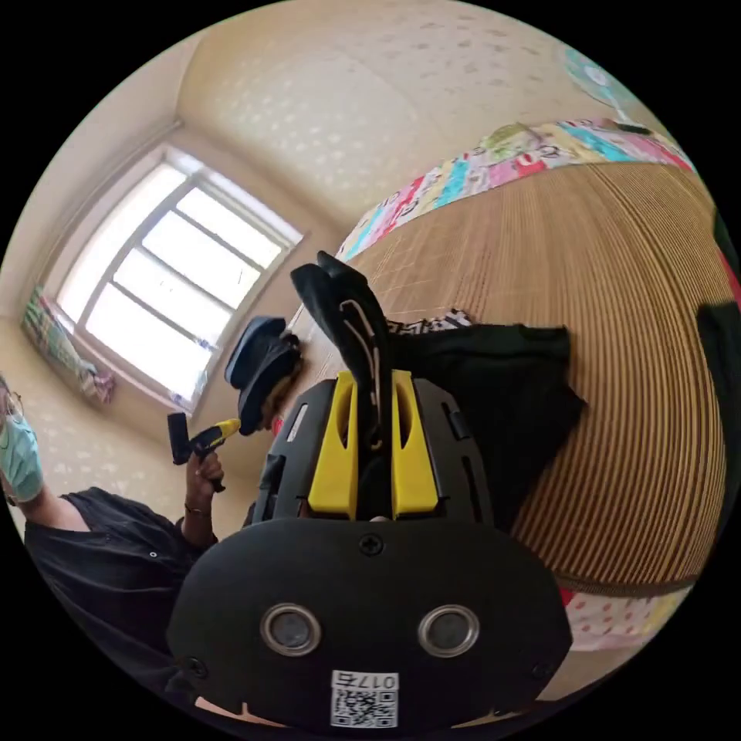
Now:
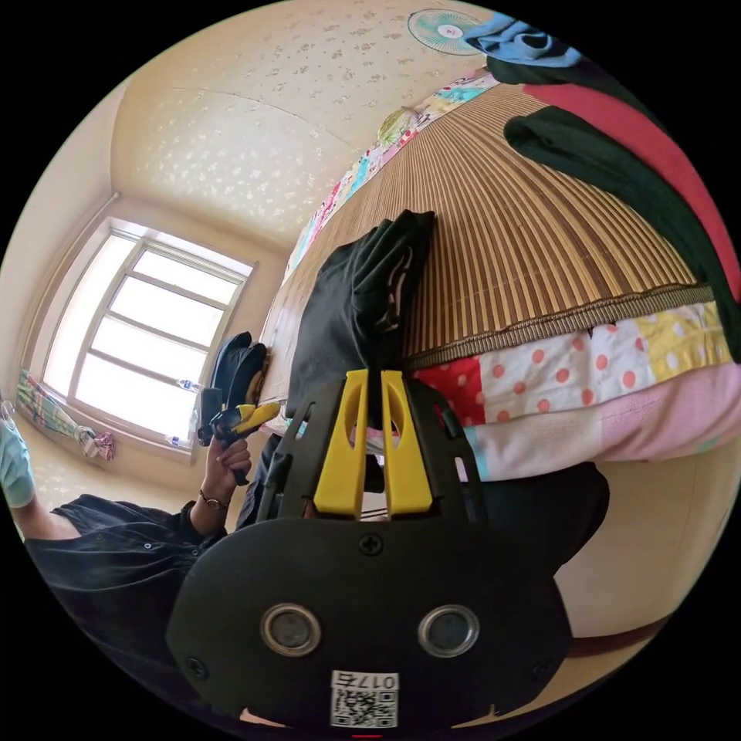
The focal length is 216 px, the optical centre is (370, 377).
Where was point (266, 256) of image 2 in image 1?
[320, 228]
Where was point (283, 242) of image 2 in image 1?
[342, 219]
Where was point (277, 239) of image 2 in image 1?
[337, 214]
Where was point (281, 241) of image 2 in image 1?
[340, 218]
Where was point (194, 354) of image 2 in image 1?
[218, 312]
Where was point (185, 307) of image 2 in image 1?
[221, 259]
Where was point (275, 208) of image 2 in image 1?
[344, 180]
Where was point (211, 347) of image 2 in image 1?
[238, 310]
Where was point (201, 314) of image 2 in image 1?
[236, 271]
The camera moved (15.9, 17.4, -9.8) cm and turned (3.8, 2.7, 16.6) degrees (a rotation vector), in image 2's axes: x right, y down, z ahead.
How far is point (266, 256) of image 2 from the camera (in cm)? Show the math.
In image 1: (320, 228)
Lens distortion: too large to triangulate
Estimated depth ≈ 212.6 cm
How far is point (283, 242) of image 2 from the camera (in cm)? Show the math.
In image 1: (342, 219)
Lens distortion: too large to triangulate
Estimated depth ≈ 210.8 cm
